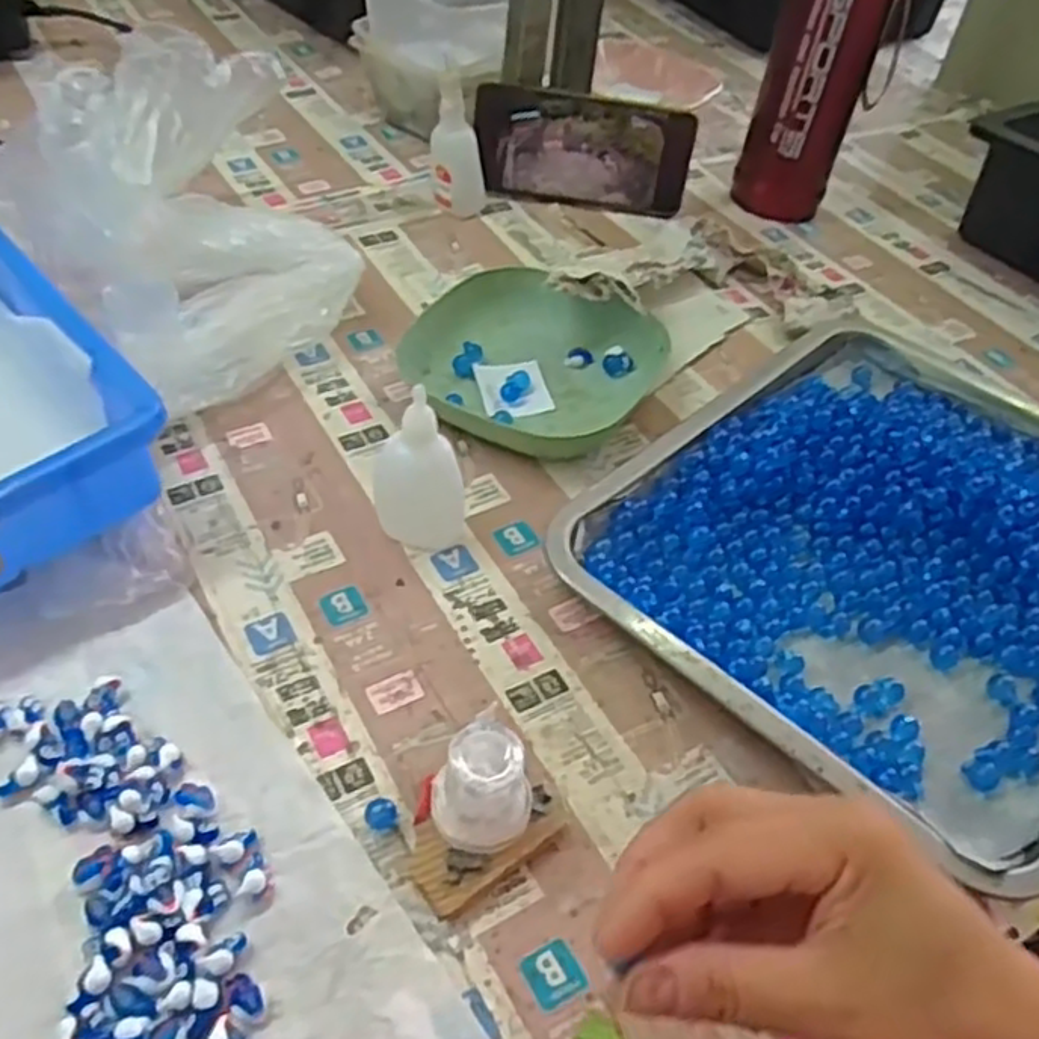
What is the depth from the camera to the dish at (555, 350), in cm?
56.7
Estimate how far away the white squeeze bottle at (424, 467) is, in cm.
45.3
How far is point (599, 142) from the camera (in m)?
0.70
